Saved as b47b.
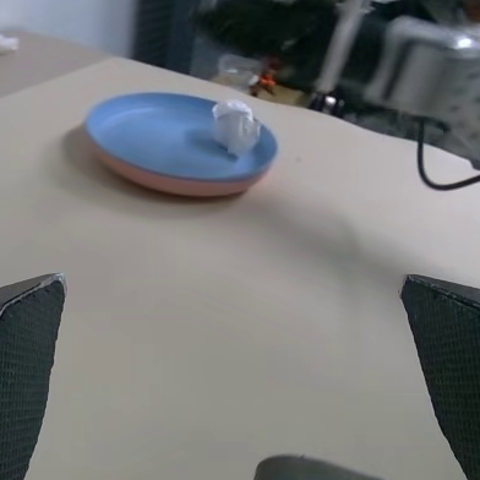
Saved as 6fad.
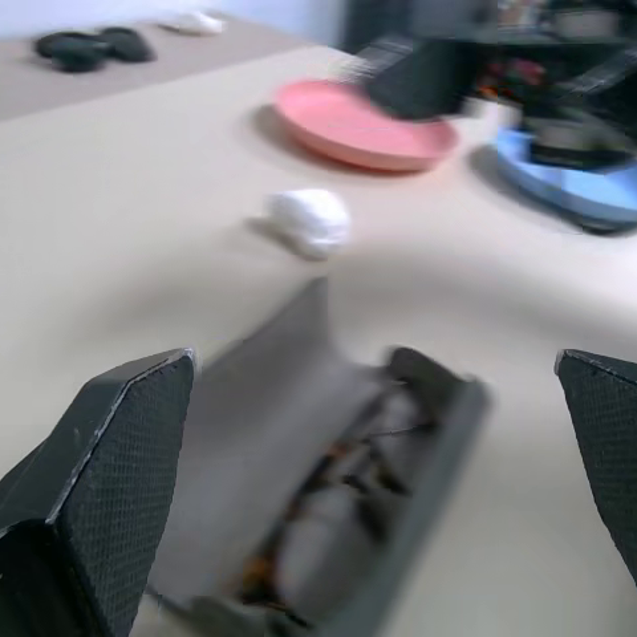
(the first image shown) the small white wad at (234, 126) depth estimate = 49.6 centimetres
